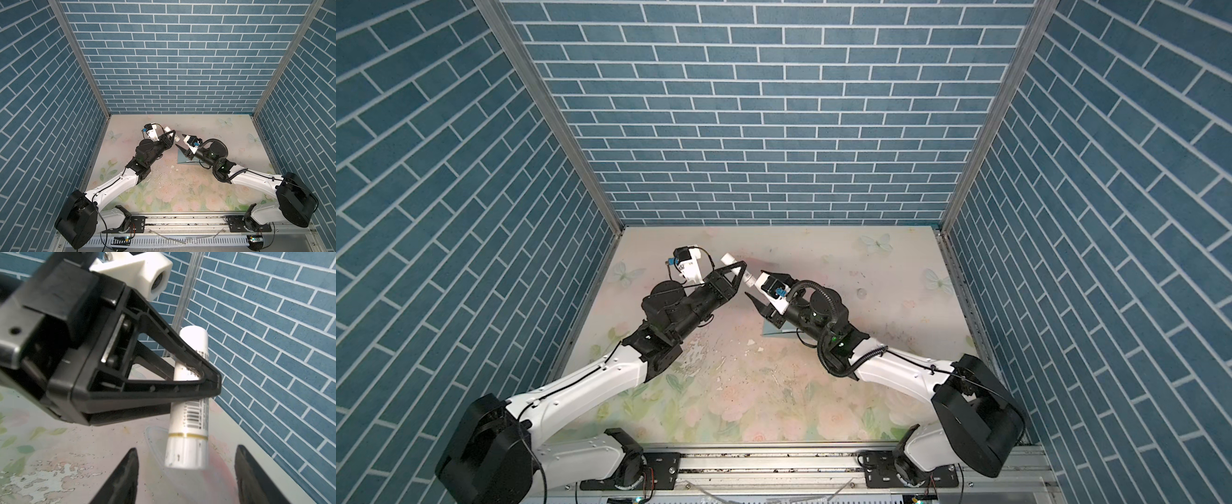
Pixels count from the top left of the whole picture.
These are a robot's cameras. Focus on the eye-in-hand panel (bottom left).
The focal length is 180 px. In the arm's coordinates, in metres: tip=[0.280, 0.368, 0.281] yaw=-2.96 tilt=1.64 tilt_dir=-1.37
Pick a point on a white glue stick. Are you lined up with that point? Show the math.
White glue stick: pixel (187, 407)
Spot straight below the gripper: (182, 457)
Error right in the picture ≈ -0.001 m
Error up in the picture ≈ 0.020 m
Picture right, in the arm's axes = (cos(yaw), sin(yaw)) = (cos(-2.96), sin(-2.96)) = (-0.984, -0.181)
Picture up, in the arm's axes = (-sin(yaw), cos(yaw)) = (0.181, -0.984)
Move = error right × picture right + error up × picture up = -0.001 × (-0.984, -0.181) + 0.020 × (0.181, -0.984) = (0.005, -0.019) m
Goal = tip + move = (0.280, 0.368) + (0.005, -0.019) = (0.285, 0.349) m
Distance to move = √(0.005² + (-0.019)²) = 0.01965 m
Lined up (within 0.02 m)? 0.01965 < 0.02, so yes
